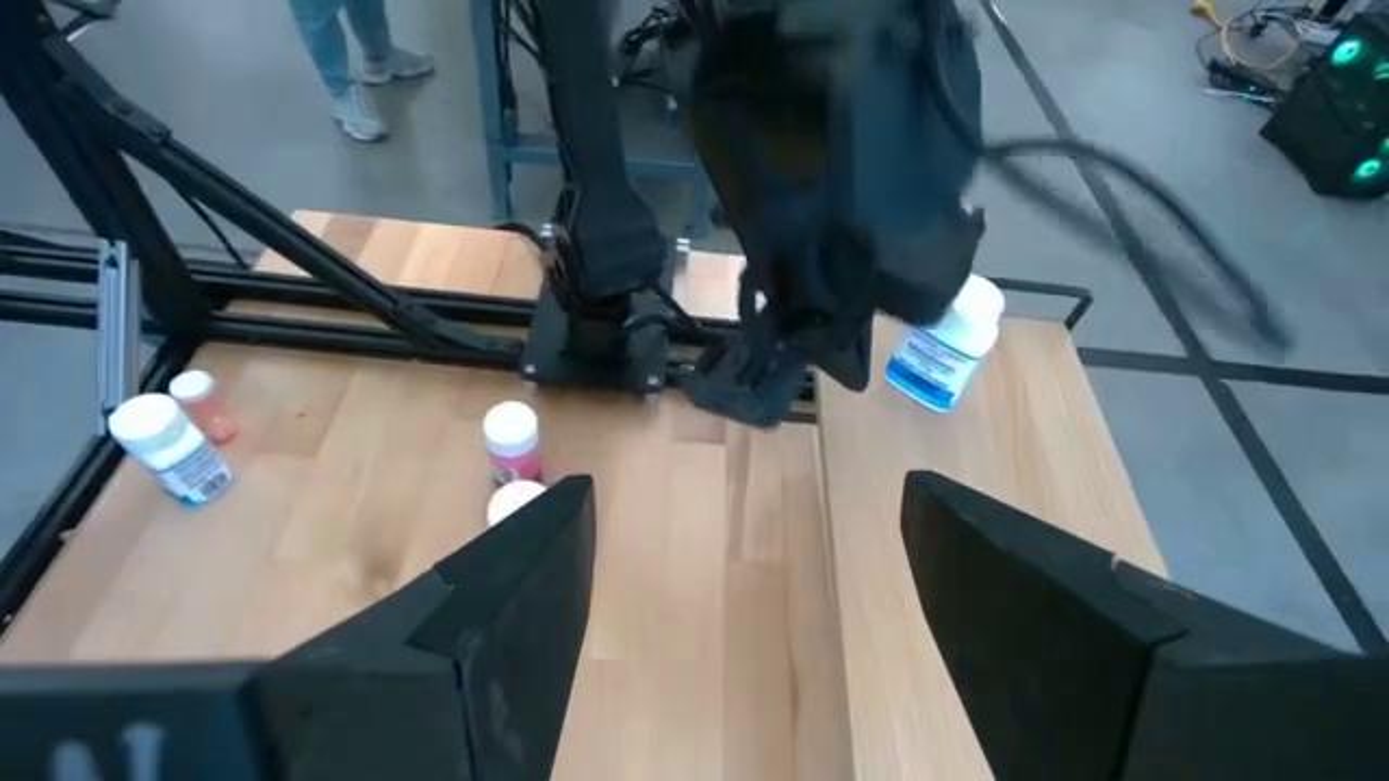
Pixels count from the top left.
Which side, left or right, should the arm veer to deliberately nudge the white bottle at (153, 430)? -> left
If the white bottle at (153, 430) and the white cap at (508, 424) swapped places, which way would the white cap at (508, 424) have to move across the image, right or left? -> left
